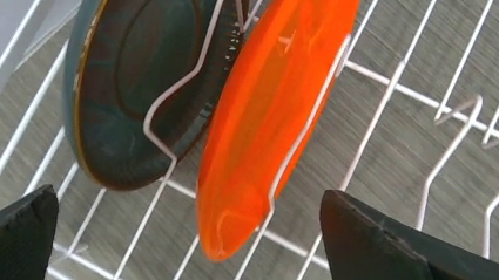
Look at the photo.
To reach the orange plate @ 311,12, the dish rack @ 446,129 would have to move horizontally in the image, toward the left.
In image terms, the vertical direction the orange plate @ 311,12 must move to reach the dish rack @ 446,129 is down.
